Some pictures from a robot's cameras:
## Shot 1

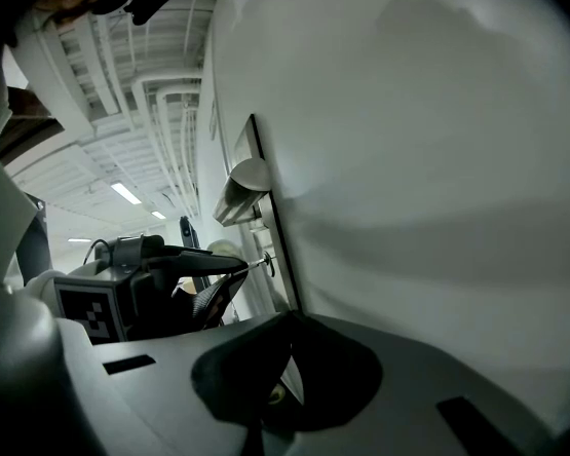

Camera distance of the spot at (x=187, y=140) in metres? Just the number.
1.534
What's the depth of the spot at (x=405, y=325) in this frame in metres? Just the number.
0.074
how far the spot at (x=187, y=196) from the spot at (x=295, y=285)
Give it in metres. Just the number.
3.712
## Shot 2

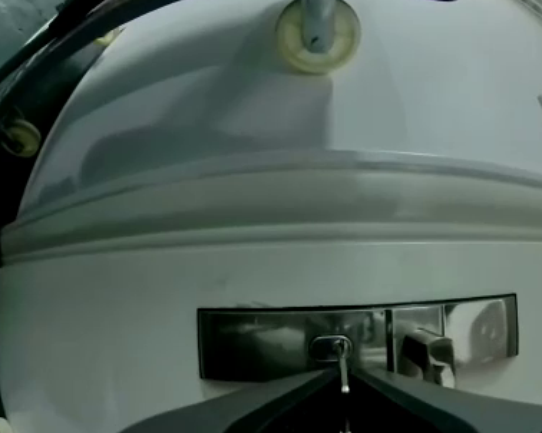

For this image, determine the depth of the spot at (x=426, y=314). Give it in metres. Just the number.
0.134
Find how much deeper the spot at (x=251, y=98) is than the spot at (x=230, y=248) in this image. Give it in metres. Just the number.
0.127
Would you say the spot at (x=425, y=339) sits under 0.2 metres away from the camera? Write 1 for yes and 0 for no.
1
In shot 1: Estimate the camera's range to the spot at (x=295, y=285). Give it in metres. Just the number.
0.192
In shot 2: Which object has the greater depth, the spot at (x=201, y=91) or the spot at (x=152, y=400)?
spot at (x=201, y=91)
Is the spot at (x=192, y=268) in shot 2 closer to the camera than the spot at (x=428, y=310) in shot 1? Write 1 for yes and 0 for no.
0
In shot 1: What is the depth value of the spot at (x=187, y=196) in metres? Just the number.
3.109
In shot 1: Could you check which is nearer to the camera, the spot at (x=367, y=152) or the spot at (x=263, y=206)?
spot at (x=367, y=152)
